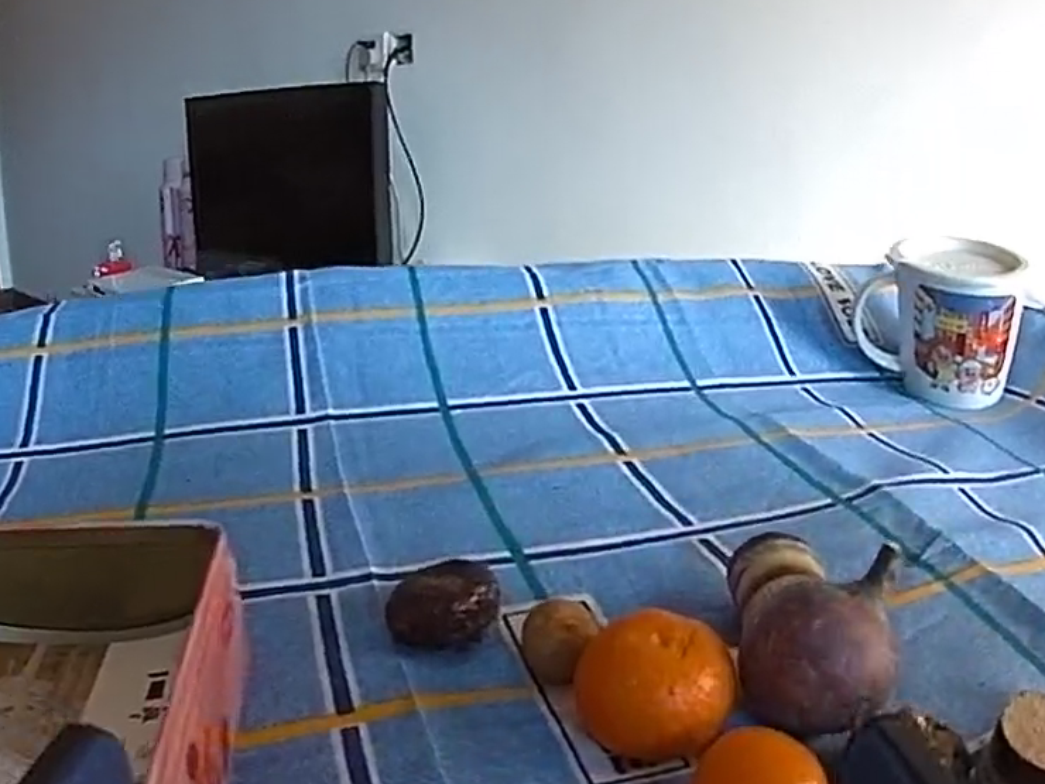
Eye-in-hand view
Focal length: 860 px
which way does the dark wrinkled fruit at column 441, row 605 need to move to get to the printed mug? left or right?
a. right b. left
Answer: a. right
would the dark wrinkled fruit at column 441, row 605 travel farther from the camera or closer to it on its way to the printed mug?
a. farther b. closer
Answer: a. farther
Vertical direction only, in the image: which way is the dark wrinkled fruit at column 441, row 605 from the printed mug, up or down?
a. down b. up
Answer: a. down
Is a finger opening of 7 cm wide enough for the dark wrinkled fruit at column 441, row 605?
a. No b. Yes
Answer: b. Yes
